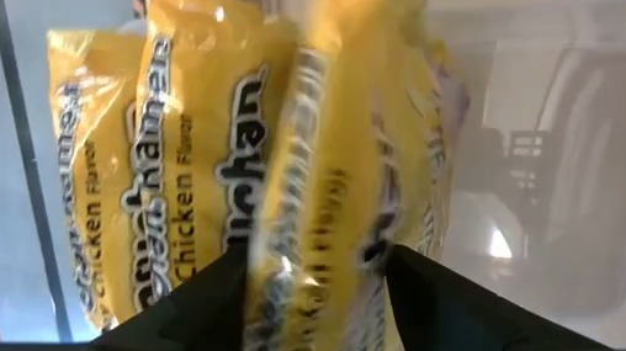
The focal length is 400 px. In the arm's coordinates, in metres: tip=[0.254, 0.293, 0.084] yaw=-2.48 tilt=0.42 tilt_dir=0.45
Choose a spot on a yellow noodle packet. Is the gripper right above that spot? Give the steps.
Yellow noodle packet: pixel (348, 192)
Going straight down, the gripper lands at: (325, 265)
Gap right in the picture ≈ 0.010 m
Gap up in the picture ≈ 0.026 m
Picture right, in the arm's axes = (cos(yaw), sin(yaw)) = (cos(-2.48), sin(-2.48)) = (-0.789, -0.614)
Picture up, in the arm's axes = (-sin(yaw), cos(yaw)) = (0.614, -0.789)
Move = gap right × picture right + gap up × picture up = 0.010 × (-0.789, -0.614) + 0.026 × (0.614, -0.789) = (0.008, -0.027) m
New position = tip + move = (0.254, 0.293) + (0.008, -0.027) = (0.262, 0.266) m
Distance to move = √(0.008² + (-0.027)²) = 0.028 m
Lined up (within 0.02 m)? 0.028 ≥ 0.02, so no
